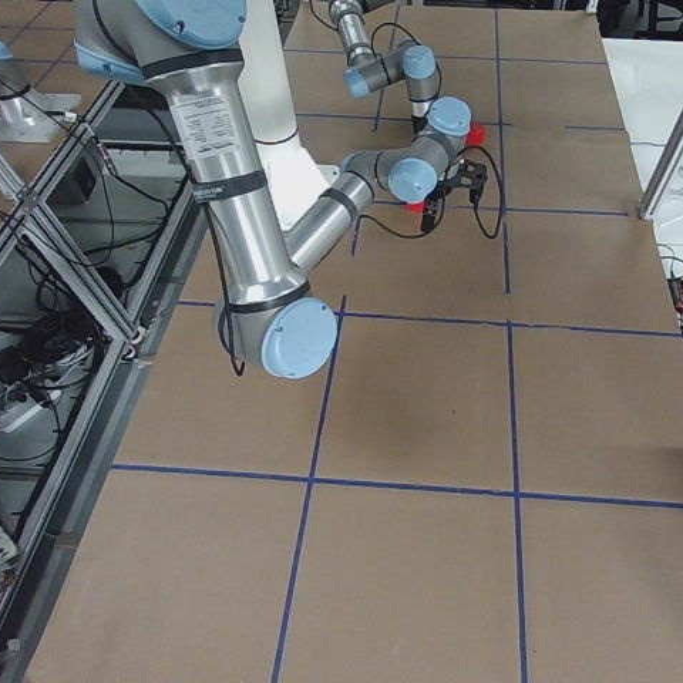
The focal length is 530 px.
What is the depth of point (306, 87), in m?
1.820
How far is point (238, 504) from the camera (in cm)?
99.8
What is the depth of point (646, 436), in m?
1.077
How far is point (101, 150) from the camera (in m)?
1.850
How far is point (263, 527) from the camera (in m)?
0.974
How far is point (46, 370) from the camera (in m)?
1.958
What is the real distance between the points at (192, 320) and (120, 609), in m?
0.608
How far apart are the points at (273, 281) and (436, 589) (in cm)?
60.2
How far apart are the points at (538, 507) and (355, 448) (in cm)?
37.2
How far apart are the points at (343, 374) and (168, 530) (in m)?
0.446
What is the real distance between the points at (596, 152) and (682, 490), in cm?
105.5
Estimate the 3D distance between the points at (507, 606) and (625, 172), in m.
1.248
